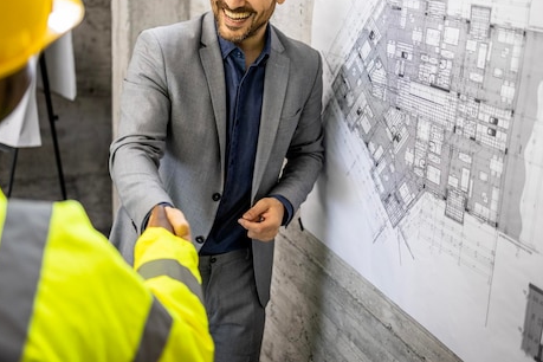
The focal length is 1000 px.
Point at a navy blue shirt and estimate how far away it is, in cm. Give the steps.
Pixel: (238, 144)
Endpoints: (228, 251), (266, 26)
Span in pixels = √((266 - 228)² + (251 - 26)²) = 228 px
Actual span ≈ 56.2 cm
Distance from the camera = focal length · actual span / span in pixels = 1000 · 56.2 / 228 = 246.5 cm
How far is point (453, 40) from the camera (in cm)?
207.9
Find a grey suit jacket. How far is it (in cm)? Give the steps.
Pixel: (196, 131)
Endpoints: (116, 183), (320, 72)
Span in pixels = √((320 - 116)² + (183 - 72)²) = 232 px
Actual span ≈ 56.4 cm
Distance from the camera = focal length · actual span / span in pixels = 1000 · 56.4 / 232 = 243.1 cm
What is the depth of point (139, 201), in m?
2.23
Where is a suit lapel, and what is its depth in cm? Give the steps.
Pixel: (271, 105)
Endpoints: (254, 195), (272, 26)
Span in pixels = √((272 - 254)² + (195 - 26)²) = 170 px
Actual span ≈ 41.6 cm
Distance from the camera = focal length · actual span / span in pixels = 1000 · 41.6 / 170 = 244.7 cm
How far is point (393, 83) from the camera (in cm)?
226.8
